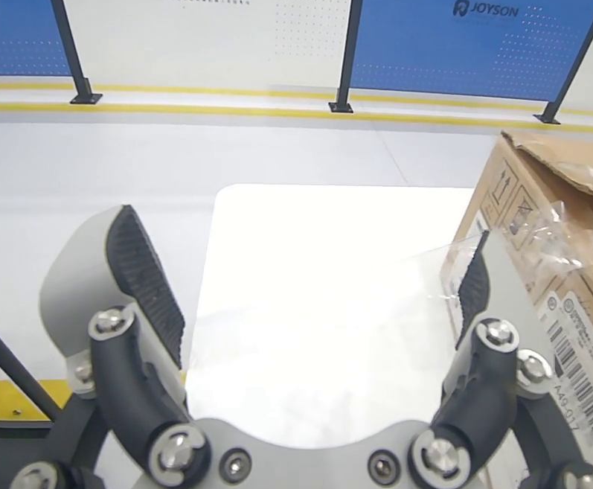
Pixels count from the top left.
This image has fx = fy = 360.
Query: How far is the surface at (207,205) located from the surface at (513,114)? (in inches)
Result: They're about 84.3in apart.
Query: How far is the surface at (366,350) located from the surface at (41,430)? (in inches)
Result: They're about 28.5in apart.
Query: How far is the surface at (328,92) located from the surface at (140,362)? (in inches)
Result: They're about 88.5in apart.
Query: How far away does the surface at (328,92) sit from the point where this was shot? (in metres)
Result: Its depth is about 2.102m.
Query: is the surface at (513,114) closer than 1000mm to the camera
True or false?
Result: False.
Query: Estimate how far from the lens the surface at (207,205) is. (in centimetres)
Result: Roughly 139.6cm from the viewpoint.
